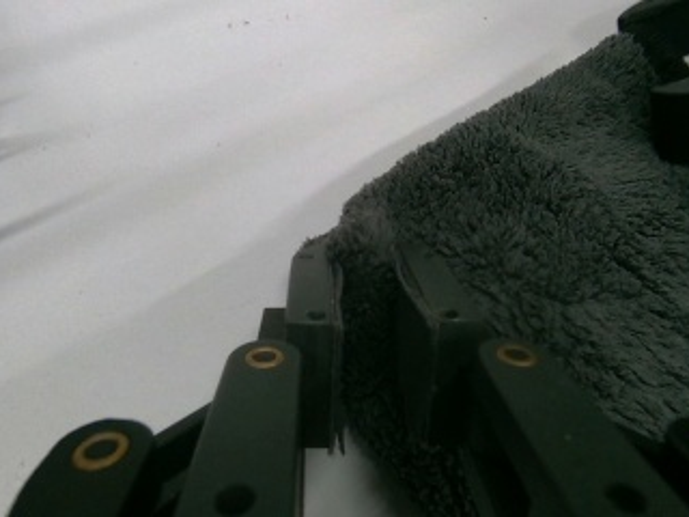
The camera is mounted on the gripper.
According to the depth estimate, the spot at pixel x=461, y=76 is 6.6 inches from the camera.
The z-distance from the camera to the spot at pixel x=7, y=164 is 4.6 inches.
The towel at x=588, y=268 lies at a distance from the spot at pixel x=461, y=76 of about 3.7 inches.
